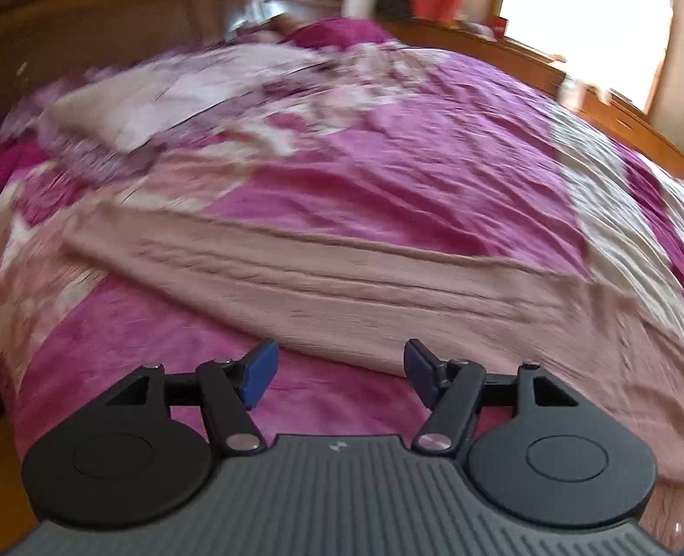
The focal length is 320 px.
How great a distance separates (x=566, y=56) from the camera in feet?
5.256

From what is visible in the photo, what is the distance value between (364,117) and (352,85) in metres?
0.241

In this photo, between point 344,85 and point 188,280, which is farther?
point 344,85

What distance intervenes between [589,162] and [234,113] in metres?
0.905

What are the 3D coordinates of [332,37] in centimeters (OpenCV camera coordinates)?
(-3.2, -79.0, 85.7)

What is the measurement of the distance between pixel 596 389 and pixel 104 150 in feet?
2.035

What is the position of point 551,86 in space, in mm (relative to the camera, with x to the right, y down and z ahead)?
(1404, -1266, 1551)

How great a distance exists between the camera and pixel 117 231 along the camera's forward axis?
0.247 meters

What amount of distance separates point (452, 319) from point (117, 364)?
24.4 cm

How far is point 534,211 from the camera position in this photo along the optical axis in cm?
40.9

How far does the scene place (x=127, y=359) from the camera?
0.175 meters

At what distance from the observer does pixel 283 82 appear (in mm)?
617

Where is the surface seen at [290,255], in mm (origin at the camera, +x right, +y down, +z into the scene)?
(-43, -19, 269)

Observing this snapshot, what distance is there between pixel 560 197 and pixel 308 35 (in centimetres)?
92.8

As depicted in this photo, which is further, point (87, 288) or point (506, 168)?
point (506, 168)

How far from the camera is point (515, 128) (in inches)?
28.14

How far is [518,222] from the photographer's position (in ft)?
1.254

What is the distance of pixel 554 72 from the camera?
1.489 metres

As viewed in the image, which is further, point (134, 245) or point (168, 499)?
point (134, 245)

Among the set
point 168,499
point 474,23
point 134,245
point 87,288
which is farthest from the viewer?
point 474,23

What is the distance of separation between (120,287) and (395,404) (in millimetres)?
220

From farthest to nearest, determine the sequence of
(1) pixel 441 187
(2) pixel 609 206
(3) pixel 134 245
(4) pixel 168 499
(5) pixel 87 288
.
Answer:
(2) pixel 609 206 > (1) pixel 441 187 > (3) pixel 134 245 > (5) pixel 87 288 > (4) pixel 168 499

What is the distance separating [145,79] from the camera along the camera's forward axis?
0.403 m
